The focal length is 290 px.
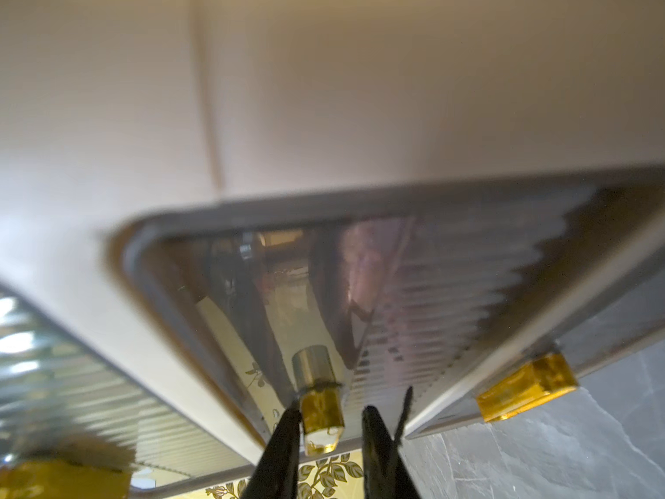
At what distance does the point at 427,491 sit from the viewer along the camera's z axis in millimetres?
339

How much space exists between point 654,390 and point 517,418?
0.292 feet

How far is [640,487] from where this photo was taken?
129 millimetres

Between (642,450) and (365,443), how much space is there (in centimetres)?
13.6

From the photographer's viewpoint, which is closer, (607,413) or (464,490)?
(607,413)

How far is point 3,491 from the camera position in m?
0.073

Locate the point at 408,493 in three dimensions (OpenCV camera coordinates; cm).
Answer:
(1.6, 4.8, 6.1)

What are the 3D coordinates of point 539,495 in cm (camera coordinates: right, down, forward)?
(12.8, 14.2, 18.3)

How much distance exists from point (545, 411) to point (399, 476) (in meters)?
0.159

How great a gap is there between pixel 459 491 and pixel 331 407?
0.901 ft

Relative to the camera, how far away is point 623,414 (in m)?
0.133

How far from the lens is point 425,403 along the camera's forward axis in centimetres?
11.9

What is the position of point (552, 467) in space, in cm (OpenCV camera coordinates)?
(12.7, 11.8, 17.2)

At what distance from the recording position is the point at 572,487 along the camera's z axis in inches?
6.32

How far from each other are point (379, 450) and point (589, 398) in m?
0.139

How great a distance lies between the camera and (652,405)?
123 mm

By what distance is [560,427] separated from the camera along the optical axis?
164mm

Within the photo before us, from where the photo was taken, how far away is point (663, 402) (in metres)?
0.119

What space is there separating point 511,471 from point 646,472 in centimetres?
9.6
